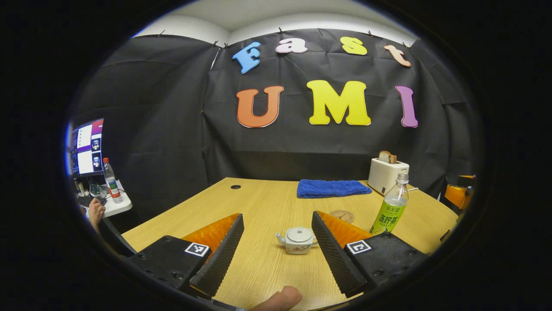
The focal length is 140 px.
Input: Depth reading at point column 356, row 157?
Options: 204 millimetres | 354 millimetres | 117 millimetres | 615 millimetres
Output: 615 millimetres
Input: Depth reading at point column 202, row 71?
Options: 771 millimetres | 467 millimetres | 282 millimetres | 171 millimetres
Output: 771 millimetres
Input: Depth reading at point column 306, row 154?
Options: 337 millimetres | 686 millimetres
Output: 686 millimetres
